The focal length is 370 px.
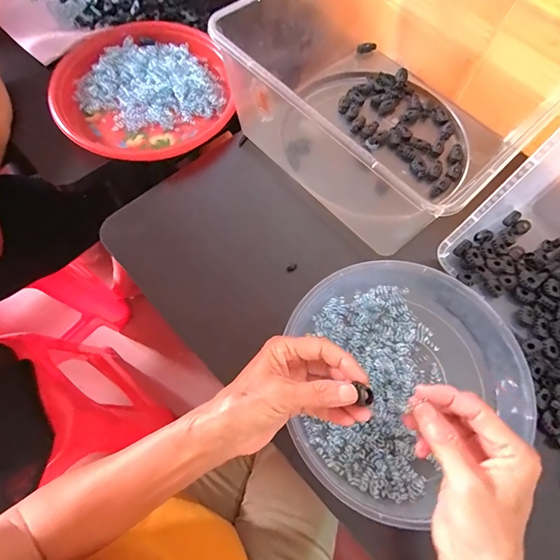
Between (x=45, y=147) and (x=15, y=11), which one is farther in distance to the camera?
(x=15, y=11)

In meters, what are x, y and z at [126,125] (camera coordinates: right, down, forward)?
(-0.203, -0.204, 0.483)

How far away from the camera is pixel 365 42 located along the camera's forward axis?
549 mm

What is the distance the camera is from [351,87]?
1.730 ft

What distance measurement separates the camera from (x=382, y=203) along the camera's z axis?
469mm

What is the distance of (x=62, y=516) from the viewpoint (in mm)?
287

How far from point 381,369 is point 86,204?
0.541m

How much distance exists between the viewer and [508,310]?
0.416 meters

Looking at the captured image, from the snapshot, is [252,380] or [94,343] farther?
[94,343]

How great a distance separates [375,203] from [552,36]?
0.258 meters

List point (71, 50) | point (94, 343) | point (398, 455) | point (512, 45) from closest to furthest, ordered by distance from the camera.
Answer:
1. point (398, 455)
2. point (512, 45)
3. point (71, 50)
4. point (94, 343)

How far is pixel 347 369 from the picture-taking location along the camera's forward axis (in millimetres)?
279

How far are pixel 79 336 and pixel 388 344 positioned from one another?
0.949m

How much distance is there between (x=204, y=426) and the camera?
0.267 meters

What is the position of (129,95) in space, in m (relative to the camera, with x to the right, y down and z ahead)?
(-0.205, -0.250, 0.498)

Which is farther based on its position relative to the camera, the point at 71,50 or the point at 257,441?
the point at 71,50

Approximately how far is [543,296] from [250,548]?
45.8 centimetres

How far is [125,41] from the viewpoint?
52.8 centimetres

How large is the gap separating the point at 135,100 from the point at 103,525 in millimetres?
488

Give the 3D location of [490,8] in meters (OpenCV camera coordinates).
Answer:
(0.247, -0.318, 0.430)

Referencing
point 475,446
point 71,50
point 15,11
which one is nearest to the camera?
point 475,446

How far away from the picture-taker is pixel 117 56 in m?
0.517

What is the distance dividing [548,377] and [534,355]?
24 millimetres
